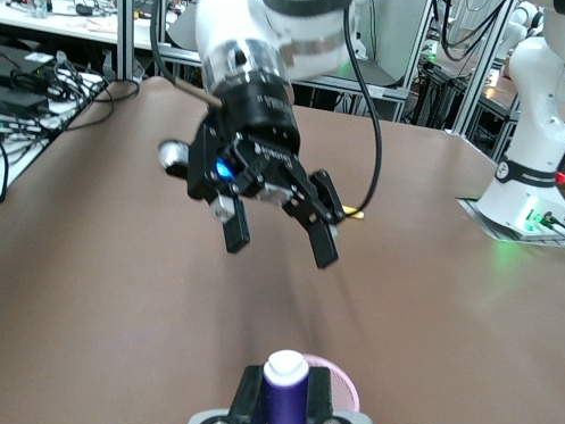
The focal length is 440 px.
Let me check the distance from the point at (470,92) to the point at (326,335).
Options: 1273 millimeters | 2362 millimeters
1273 millimeters
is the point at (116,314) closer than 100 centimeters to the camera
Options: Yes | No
Yes
